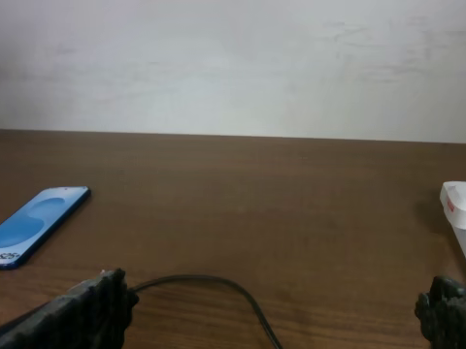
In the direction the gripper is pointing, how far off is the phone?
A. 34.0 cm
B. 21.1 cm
B
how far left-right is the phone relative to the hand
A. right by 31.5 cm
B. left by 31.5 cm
B
